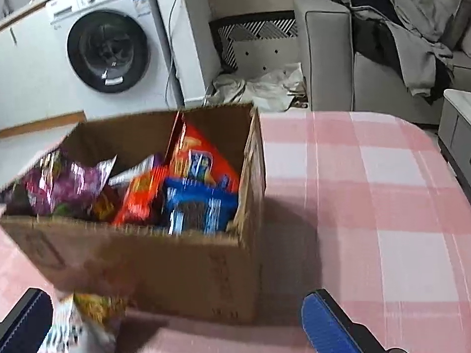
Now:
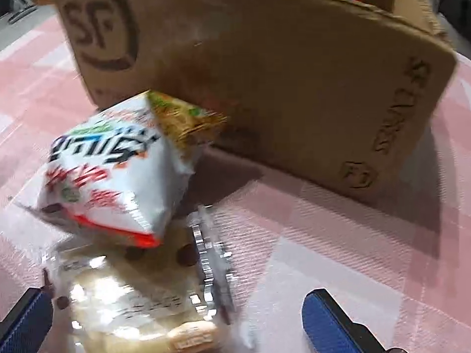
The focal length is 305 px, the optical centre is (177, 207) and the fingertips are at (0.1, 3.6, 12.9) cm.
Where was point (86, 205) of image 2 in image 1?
out of view
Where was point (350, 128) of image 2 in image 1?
[201, 293]
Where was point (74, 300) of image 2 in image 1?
out of view
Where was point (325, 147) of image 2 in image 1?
[195, 303]
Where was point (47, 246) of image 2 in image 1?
out of view
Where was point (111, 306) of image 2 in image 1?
out of view
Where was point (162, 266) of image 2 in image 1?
out of view
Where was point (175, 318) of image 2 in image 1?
out of view
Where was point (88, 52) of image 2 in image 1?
[35, 258]
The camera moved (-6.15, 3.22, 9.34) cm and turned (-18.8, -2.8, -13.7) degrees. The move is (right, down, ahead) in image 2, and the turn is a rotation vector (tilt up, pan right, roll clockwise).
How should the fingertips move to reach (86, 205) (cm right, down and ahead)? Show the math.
Match in image 1: out of view, so can't triangulate
Estimated depth ≈ 11.2 cm
Right of the camera ≈ -3.5 cm
Down from the camera ≈ -0.1 cm
From the fingertips = (right, down, depth) - fingertips = (-3.5, -0.1, 11.2) - (0.1, 3.6, 12.9) = (-3.6, -3.7, -1.7) cm
Between the fingers? no
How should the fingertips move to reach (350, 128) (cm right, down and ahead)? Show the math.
Match in image 1: (201, 293)
Lens distortion: too large to triangulate
Estimated depth ≈ 12.9 cm
Right of the camera ≈ 8.5 cm
Down from the camera ≈ -3.9 cm
From the fingertips = (right, down, depth) - fingertips = (8.5, -3.9, 12.9) - (0.1, 3.6, 12.9) = (8.4, -7.5, 0.0) cm
Between the fingers? no
